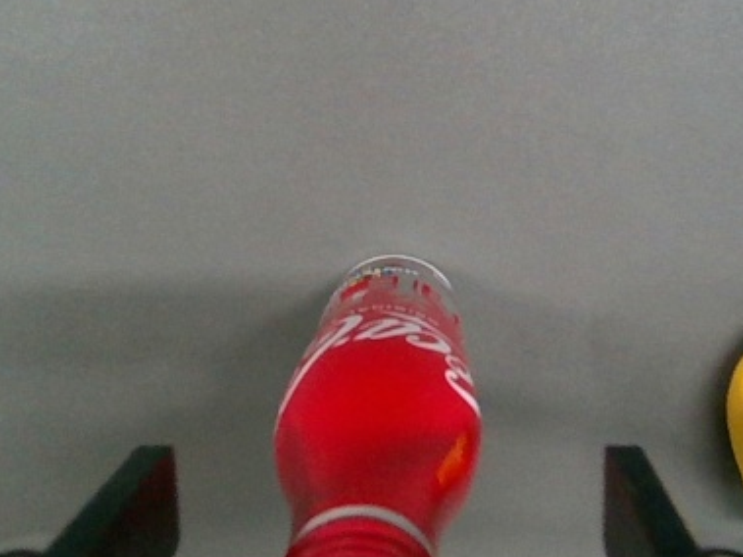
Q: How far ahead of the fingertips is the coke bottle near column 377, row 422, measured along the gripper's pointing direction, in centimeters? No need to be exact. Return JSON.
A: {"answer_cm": 1}
